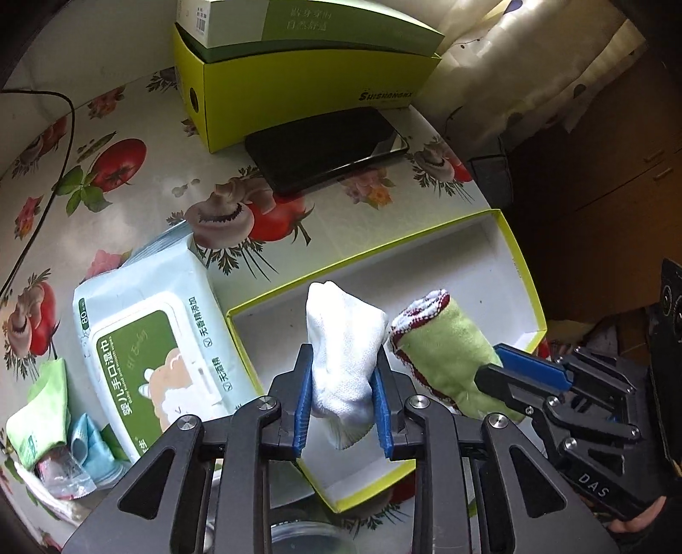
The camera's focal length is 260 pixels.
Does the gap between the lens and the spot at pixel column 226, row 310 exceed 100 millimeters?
Yes

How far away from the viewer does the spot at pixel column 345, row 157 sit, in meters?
Looks like 0.225 meters.

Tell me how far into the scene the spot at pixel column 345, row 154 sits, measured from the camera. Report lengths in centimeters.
I'd estimate 22.6 centimeters.

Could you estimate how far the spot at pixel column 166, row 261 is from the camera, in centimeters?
Estimated at 11.4 centimeters.

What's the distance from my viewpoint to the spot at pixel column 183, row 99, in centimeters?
The depth is 19.0 centimeters.

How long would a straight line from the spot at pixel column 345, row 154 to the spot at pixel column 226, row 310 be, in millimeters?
Estimated: 174 millimeters.

